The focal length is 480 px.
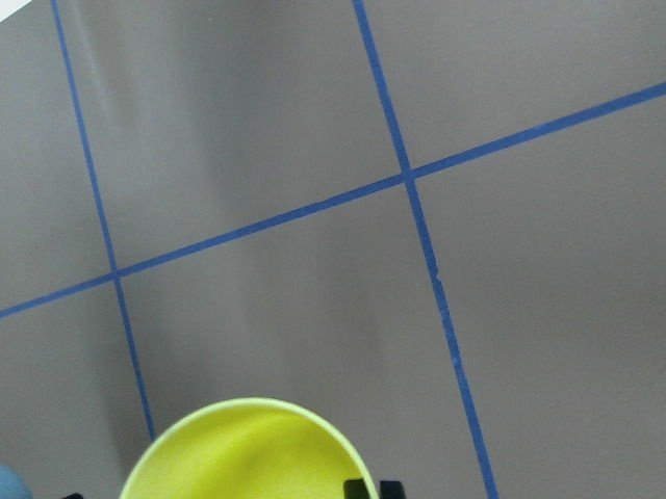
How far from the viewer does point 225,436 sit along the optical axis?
19.2 centimetres

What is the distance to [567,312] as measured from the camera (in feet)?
1.42

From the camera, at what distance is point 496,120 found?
0.45 m

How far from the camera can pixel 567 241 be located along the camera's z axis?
430 mm

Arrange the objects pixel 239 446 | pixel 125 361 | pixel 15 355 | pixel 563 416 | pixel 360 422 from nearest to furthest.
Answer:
pixel 239 446 → pixel 563 416 → pixel 360 422 → pixel 125 361 → pixel 15 355

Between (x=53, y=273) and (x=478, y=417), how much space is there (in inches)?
22.89

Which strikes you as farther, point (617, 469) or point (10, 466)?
point (10, 466)

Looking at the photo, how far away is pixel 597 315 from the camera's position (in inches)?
16.66

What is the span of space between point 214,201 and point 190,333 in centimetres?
16.4

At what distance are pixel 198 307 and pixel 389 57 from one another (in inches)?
14.05

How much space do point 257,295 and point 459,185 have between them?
25.3 centimetres

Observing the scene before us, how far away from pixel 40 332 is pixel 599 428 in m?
0.70

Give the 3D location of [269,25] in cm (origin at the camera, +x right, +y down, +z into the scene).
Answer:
(-7.1, -24.6, 53.1)

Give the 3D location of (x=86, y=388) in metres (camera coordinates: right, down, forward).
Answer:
(-0.336, 0.192, 0.653)

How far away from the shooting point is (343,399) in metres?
0.52

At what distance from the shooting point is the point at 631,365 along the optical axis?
0.41m

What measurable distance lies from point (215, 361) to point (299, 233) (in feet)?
0.62

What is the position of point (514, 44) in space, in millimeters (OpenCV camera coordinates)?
(166, -187, 440)

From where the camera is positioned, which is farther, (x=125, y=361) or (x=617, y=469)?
(x=125, y=361)

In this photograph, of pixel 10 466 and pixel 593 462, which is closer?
pixel 593 462

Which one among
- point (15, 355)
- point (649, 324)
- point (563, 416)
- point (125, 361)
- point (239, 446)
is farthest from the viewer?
point (15, 355)

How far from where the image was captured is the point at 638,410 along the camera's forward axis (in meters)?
0.41

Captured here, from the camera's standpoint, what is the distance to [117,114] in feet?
2.02
